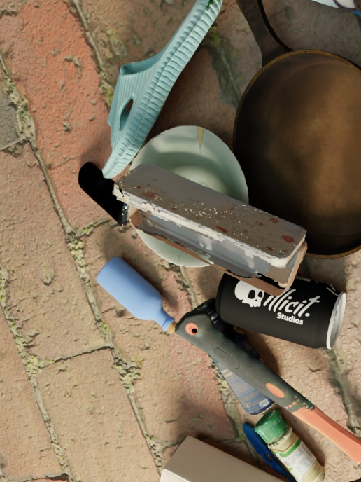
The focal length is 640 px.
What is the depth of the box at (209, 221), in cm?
73.8
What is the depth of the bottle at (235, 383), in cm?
85.1
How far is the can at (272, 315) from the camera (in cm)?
79.2
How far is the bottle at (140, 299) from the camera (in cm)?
89.8
